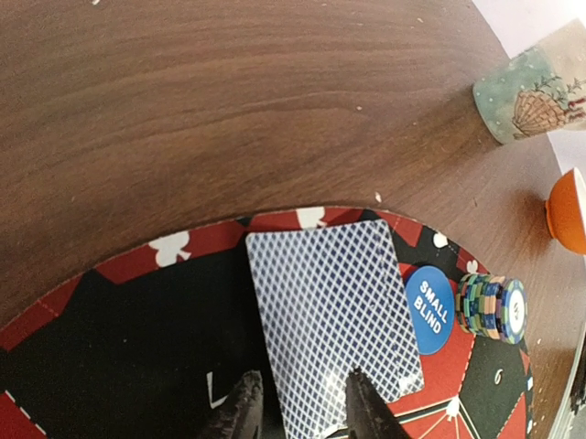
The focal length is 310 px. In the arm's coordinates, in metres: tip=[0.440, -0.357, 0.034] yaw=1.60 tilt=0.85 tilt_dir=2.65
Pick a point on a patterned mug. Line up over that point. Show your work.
Patterned mug: pixel (534, 96)
Going straight down, the gripper lands at: (287, 379)
Gap right in the picture ≈ 0.208 m
Gap up in the picture ≈ 0.193 m
Picture right, in the arm's axes = (cos(yaw), sin(yaw)) = (cos(1.60), sin(1.60)) = (-0.029, 1.000)
Picture up, in the arm's axes = (-sin(yaw), cos(yaw)) = (-1.000, -0.029)
Move = gap right × picture right + gap up × picture up = 0.208 × (-0.029, 1.000) + 0.193 × (-1.000, -0.029) = (-0.199, 0.202) m
Target = tip + move = (0.440, -0.357) + (-0.199, 0.202) = (0.241, -0.155) m
Distance to move = √((-0.199)² + 0.202²) = 0.284 m
Already lined up (within 0.02 m)? 0.284 ≥ 0.02, so no
